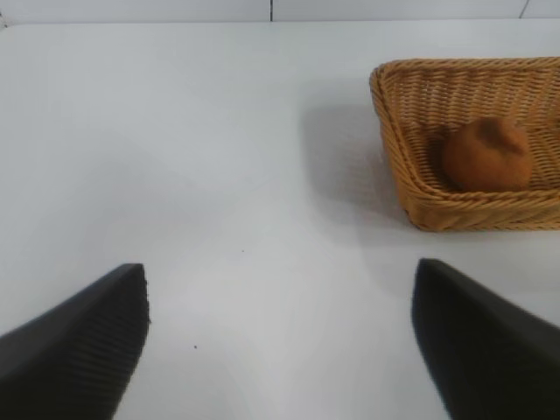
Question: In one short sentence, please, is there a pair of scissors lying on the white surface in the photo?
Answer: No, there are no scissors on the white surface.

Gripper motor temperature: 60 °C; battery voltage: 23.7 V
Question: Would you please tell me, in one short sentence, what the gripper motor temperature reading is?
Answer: The gripper motor temperature reading is 60 °C.

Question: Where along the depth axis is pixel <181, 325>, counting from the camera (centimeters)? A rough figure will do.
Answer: 37 cm

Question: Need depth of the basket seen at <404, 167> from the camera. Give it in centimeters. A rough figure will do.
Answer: 38 cm

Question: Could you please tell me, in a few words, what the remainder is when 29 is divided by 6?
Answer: The remainder is 5.

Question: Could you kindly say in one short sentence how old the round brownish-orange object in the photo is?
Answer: I'm sorry, but I can't tell its age from the photo.

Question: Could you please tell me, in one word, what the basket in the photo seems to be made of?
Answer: Wicker

